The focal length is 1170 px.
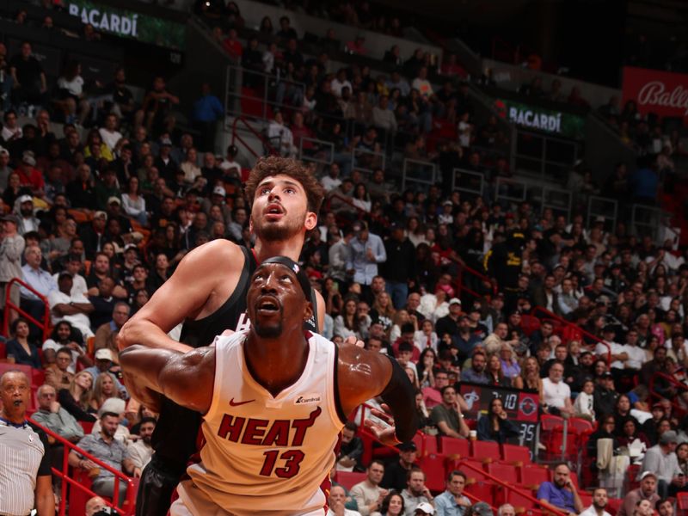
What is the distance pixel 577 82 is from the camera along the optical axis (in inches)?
1083

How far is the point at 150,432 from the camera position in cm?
1055

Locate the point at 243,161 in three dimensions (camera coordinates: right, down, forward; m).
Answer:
(-1.69, -1.64, 19.73)

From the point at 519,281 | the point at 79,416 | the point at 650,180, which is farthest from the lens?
the point at 650,180

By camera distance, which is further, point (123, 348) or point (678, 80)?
point (678, 80)

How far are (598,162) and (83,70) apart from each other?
11953 millimetres

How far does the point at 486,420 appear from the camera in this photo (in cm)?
1402

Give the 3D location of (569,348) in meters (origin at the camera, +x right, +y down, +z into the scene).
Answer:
(3.29, 1.32, 17.00)

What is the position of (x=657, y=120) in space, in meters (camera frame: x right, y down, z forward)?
(7.11, -3.11, 26.48)

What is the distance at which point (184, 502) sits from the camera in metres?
3.88

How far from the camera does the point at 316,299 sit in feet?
14.4

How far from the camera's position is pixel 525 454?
45.9 feet

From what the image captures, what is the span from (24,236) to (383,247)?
5437mm

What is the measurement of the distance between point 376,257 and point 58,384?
631cm

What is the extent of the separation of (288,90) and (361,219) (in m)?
3.67

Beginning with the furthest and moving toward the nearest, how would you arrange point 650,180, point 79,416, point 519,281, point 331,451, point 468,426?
1. point 650,180
2. point 519,281
3. point 468,426
4. point 79,416
5. point 331,451

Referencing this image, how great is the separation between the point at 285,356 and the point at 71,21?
16888 millimetres

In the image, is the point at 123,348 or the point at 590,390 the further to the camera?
the point at 590,390

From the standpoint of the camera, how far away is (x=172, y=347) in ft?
12.7

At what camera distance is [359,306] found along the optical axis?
14.7m

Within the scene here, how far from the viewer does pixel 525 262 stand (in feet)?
62.6

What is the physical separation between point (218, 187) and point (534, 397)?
535 centimetres

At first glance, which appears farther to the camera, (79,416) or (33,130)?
(33,130)
